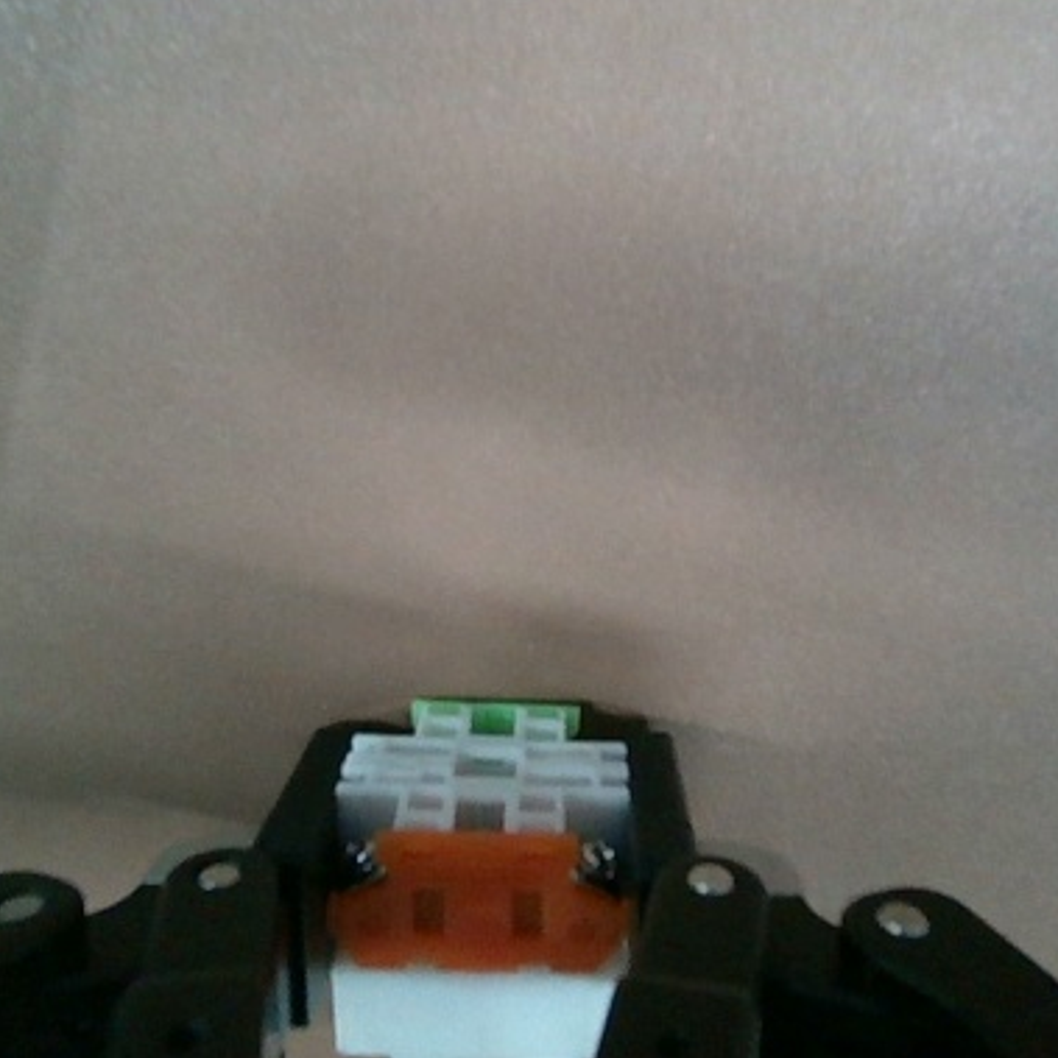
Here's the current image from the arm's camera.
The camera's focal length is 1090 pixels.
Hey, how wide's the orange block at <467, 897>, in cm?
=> Something like 1.5 cm.
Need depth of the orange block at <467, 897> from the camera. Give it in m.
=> Its depth is about 0.125 m.
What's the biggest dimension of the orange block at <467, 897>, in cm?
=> Approximately 3.5 cm.
